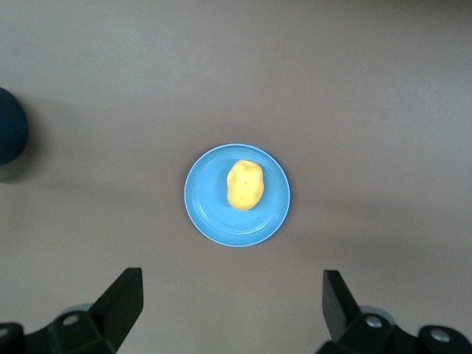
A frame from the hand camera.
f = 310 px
<question>Give the distance from the end effector fingertips to the lumpy yellow potato.</question>
<answer>~376 mm</answer>
<question>To get my fingers lined up with the plate seen at [230, 226], which way and how far do I move sideways?</question>
<answer>left 35 mm</answer>
<question>How far ahead of the fingertips, in the direction they point, is the plate seen at [230, 226]?</question>
<answer>~428 mm</answer>
